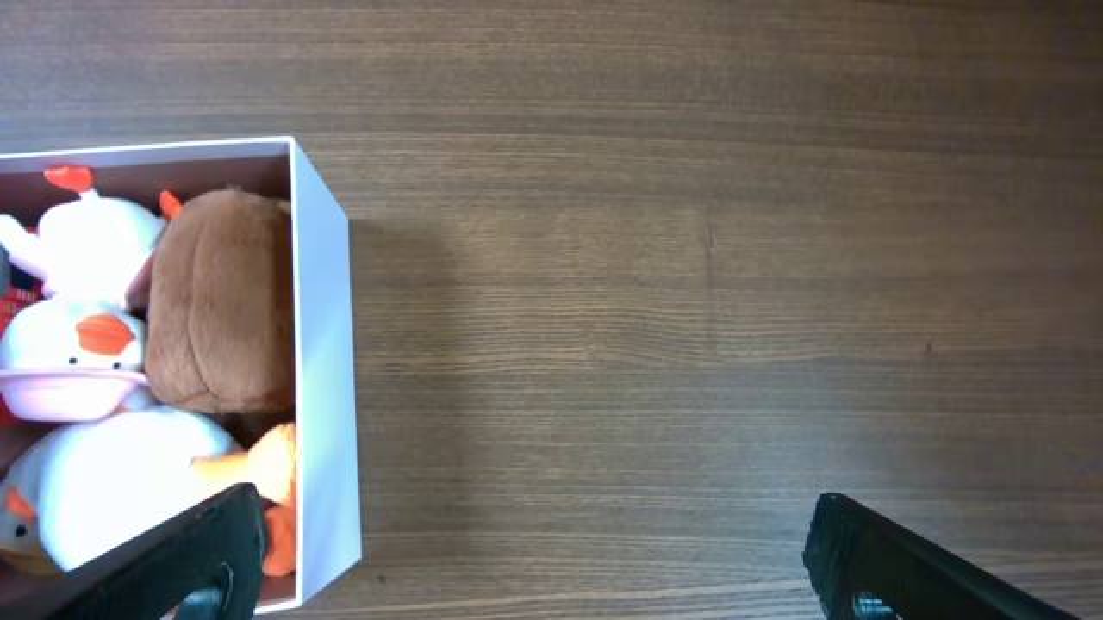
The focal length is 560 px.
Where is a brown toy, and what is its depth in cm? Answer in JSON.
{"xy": [219, 350], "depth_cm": 23.2}
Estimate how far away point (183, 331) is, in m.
0.232
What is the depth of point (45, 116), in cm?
33.4
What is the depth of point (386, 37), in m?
0.364
